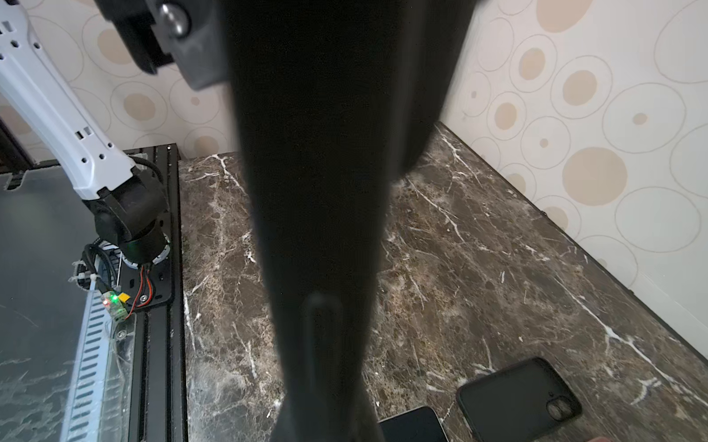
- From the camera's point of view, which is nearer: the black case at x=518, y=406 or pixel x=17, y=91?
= pixel x=17, y=91
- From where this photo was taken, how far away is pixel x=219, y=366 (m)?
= 0.380
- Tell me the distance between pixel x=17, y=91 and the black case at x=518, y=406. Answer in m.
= 0.658
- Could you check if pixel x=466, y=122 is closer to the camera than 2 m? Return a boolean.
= True
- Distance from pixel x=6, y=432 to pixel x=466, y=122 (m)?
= 1.002
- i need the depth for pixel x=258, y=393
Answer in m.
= 0.368
